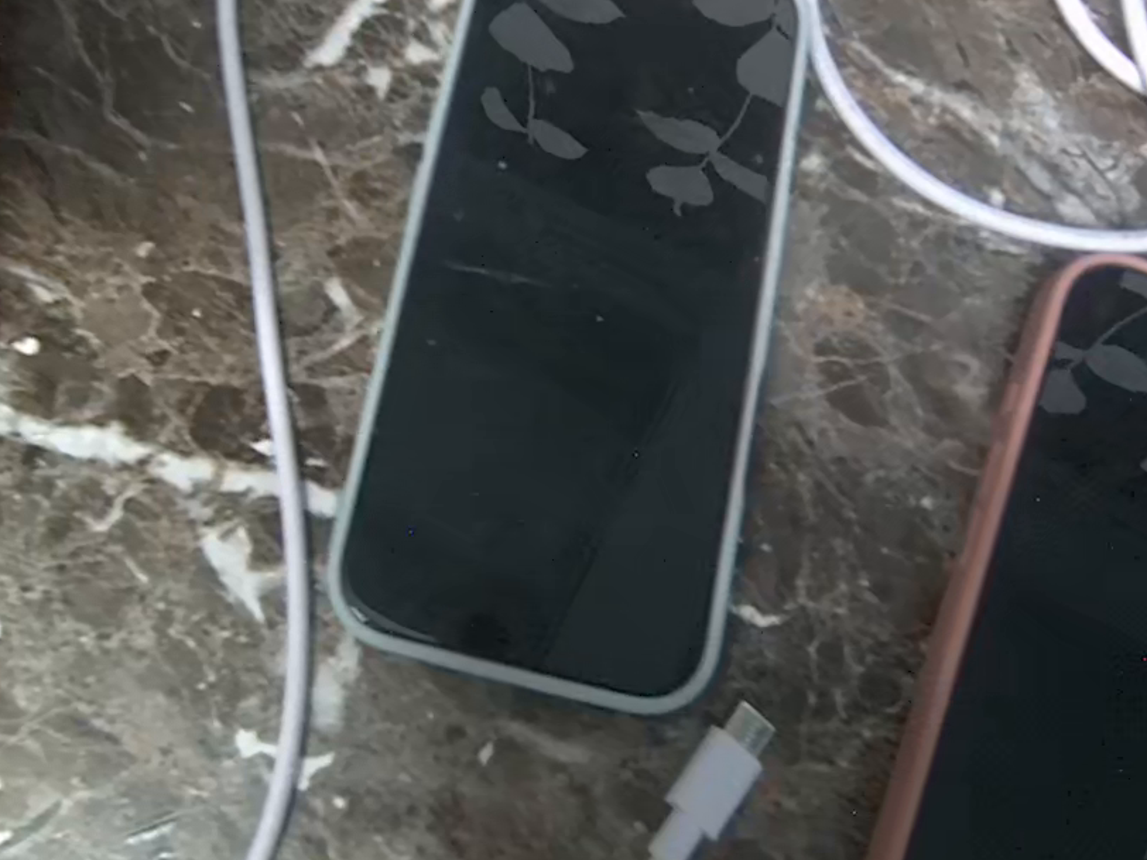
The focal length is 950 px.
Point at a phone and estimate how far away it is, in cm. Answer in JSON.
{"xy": [534, 528], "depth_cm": 17.8}
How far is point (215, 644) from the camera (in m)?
0.183
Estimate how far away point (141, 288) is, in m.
0.200
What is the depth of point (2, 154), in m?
0.208
